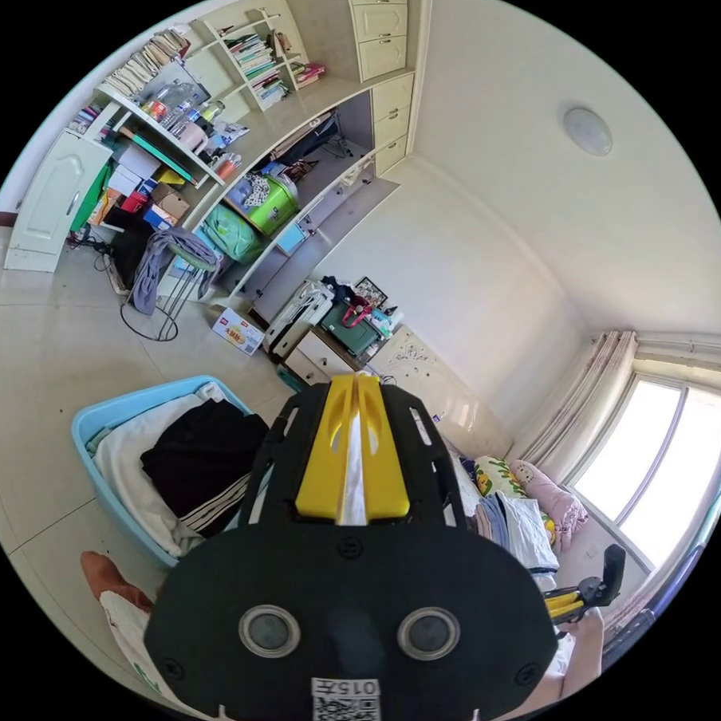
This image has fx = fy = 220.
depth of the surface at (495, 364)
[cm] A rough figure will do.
209
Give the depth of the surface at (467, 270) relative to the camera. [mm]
2036
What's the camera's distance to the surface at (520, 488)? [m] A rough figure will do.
1.20
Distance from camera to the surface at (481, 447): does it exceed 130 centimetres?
Yes.
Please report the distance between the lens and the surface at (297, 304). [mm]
1691
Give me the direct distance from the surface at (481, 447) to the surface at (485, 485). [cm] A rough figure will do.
84
